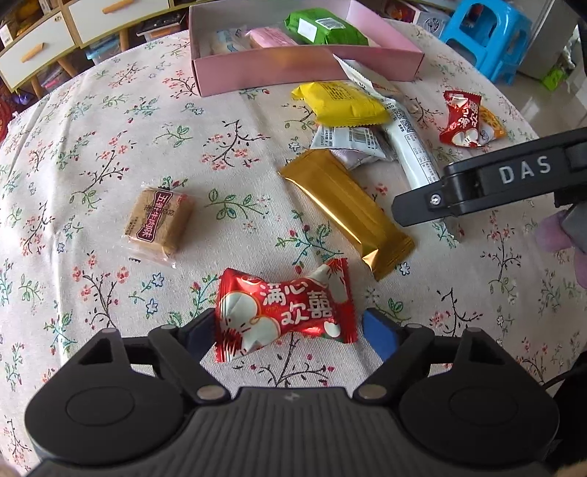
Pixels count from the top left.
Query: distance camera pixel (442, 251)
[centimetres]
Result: about 18.0 centimetres
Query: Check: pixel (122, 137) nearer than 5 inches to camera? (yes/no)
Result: no
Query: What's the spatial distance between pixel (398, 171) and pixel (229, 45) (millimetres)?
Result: about 210 millimetres
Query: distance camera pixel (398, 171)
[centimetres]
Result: about 20.4 centimetres
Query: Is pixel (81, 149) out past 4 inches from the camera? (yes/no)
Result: yes
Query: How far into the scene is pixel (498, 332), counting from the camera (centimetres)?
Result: about 15.8 centimetres
